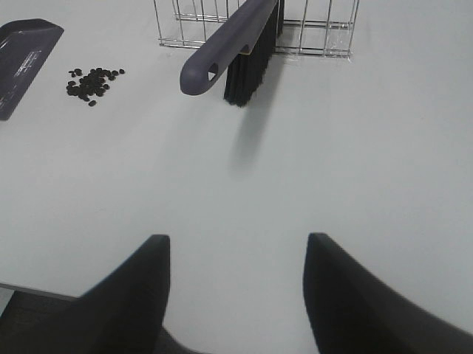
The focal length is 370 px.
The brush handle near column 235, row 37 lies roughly 0.292 m from the fingertips.
